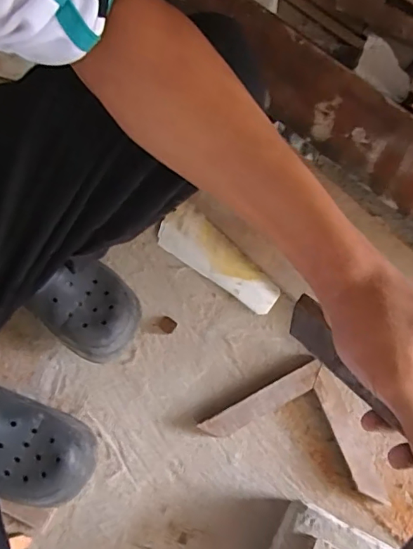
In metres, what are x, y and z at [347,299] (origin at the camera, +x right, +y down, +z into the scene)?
(0.076, 0.014, 0.263)

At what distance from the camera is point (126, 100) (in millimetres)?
317

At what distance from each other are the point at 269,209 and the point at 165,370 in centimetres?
45.5

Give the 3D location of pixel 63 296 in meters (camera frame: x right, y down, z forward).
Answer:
(-0.184, 0.028, 0.640)

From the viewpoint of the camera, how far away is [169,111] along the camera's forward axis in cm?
29.9

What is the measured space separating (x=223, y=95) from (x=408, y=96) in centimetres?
57.7

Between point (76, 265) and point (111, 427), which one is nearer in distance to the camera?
point (76, 265)

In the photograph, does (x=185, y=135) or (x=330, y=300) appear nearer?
(x=330, y=300)

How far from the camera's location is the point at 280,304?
0.716 metres

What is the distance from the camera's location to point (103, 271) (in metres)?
0.698

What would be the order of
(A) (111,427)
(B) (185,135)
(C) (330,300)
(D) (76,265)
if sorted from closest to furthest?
(C) (330,300) < (B) (185,135) < (D) (76,265) < (A) (111,427)

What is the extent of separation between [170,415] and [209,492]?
111 mm

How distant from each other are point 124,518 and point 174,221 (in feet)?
1.352

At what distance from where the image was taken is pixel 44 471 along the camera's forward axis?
1.983ft

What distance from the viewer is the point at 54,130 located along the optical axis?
0.498 m

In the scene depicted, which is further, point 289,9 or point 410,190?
point 289,9

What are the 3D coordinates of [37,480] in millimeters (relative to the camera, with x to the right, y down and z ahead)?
(-202, 247, 602)

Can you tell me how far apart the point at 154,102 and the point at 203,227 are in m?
0.443

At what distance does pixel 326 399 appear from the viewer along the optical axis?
2.176ft

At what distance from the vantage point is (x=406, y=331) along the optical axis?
24.3cm

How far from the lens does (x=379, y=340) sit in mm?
245

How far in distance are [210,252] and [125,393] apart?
235 mm

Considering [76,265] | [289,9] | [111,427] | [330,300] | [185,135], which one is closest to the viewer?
[330,300]
